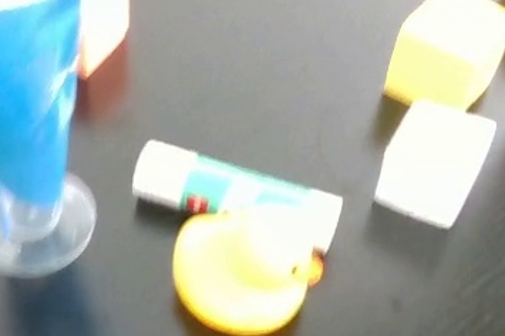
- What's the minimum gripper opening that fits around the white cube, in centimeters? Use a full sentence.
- The breadth of the white cube is about 3.5 cm.
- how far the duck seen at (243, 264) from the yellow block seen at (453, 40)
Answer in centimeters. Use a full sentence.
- The estimated distance from the yellow block seen at (453, 40) to the duck seen at (243, 264) is 14.6 cm.
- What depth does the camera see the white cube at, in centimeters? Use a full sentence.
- The camera sees the white cube at a depth of 34.3 cm.
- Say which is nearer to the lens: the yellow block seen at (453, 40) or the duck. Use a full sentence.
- Looking at the yellow block seen at (453, 40) and the duck, the camera sits closer to the duck.
